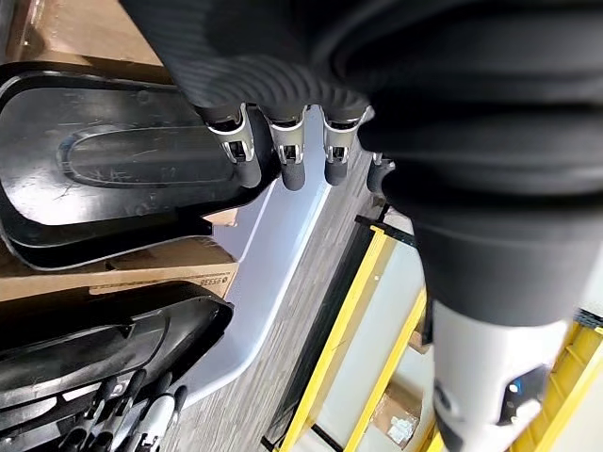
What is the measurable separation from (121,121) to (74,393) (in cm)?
25.3

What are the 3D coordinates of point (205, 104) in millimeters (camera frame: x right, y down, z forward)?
(-34, -47, 99)

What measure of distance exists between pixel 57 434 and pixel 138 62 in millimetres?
346

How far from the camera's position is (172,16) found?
6.4cm

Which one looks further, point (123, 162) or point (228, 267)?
point (228, 267)

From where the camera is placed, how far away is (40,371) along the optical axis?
0.24 metres

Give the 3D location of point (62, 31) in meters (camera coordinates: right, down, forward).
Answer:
(-0.164, -0.142, 0.196)

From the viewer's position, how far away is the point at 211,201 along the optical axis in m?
0.35

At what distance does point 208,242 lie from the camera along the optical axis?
0.37 m

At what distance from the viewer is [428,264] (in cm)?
6.5

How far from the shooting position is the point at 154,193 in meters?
0.29

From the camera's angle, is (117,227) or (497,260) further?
(117,227)

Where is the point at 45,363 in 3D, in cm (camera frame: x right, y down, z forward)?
(-21.8, 10.1, 24.5)

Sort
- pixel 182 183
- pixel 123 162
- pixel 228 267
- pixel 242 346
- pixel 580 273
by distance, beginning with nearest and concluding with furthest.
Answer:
pixel 580 273 → pixel 123 162 → pixel 182 183 → pixel 228 267 → pixel 242 346

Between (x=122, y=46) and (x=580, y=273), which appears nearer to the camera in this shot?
(x=580, y=273)

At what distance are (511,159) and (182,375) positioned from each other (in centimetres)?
39.5

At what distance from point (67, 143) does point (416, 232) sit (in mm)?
267

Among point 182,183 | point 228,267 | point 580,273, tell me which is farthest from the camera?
point 228,267

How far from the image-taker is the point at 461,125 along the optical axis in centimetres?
4.7

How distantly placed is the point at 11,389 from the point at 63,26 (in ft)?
0.91

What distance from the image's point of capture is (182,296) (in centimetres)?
31.9

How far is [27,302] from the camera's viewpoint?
0.772ft

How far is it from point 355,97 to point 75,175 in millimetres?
246
